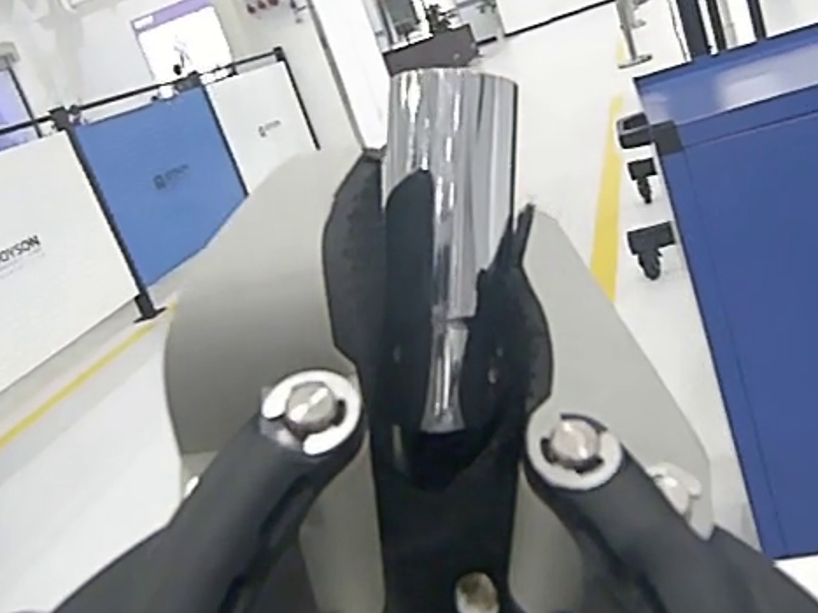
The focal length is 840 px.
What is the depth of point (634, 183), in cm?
380.1
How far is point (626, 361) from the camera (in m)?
0.10
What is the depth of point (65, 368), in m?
3.97
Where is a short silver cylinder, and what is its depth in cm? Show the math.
Position in the image: (449, 121)
Edge pixels: (443, 432), (451, 69)
Size in the image = √((451 − 443)² + (432 − 69)²) = 363 px
True size ≈ 5.0 cm
Distance from the camera = focal length × true size / size in the image = 840 × 5.0 / 363 = 11.6 cm
